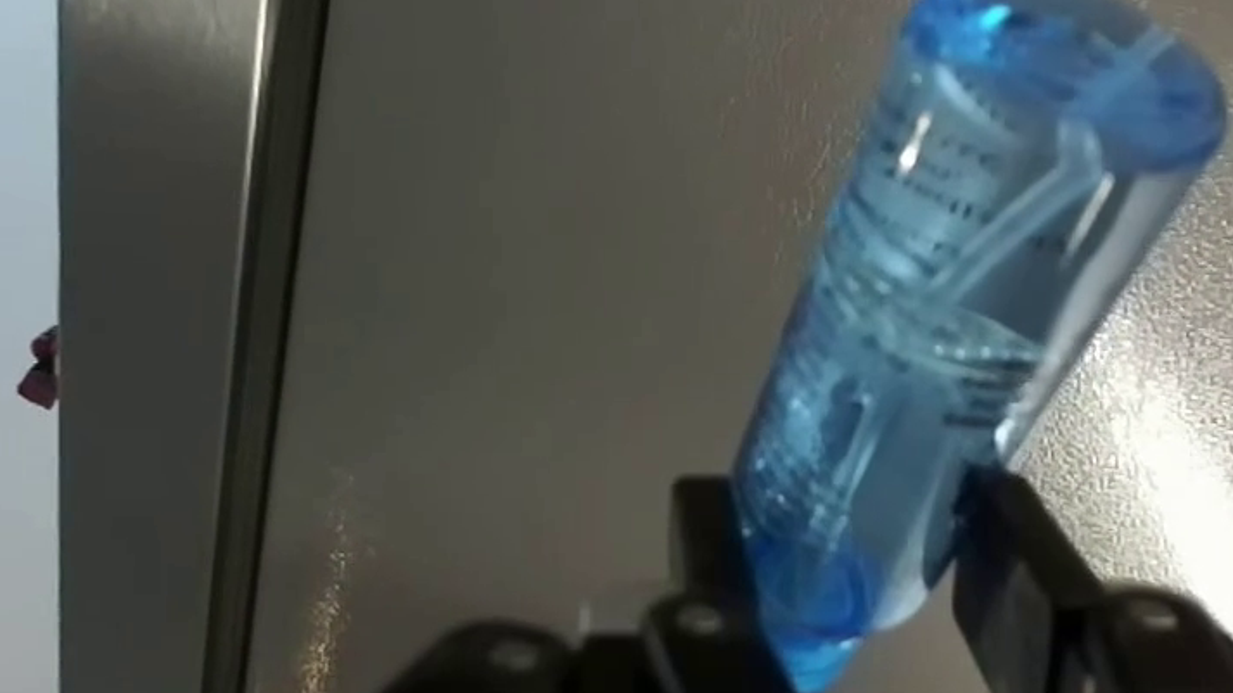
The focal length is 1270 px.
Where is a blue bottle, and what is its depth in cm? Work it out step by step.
Pixel: (967, 260)
Edge pixels: (816, 251), (1048, 402)
Size in pixels = √((1048 - 816)² + (402 - 251)²) = 277 px
Physical size ≈ 3.1 cm
Depth = focal length · physical size / size in pixels = 1270 · 3.1 / 277 = 14.2 cm
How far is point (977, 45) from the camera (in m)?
0.128
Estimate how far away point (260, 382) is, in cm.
48.1
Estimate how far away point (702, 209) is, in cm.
43.4
